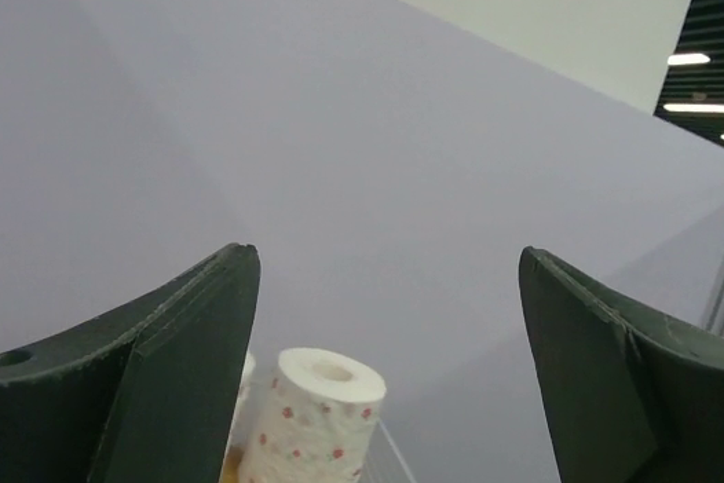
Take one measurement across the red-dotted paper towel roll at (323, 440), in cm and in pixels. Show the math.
True size: about 9.6 cm
Edge pixels: (259, 419), (364, 454)
Size in pixels = sqrt((364 - 259)^2 + (454 - 419)^2) = 111 px
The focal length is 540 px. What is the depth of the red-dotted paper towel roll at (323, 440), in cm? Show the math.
Distance = focal length * true size / size in pixels = 540 * 9.6 / 111 = 46.7 cm
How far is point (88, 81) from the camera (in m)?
0.550
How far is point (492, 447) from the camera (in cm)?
82.0
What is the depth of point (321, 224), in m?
0.669
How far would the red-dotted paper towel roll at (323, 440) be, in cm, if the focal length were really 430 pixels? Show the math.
Distance = focal length * true size / size in pixels = 430 * 9.6 / 111 = 37.2 cm
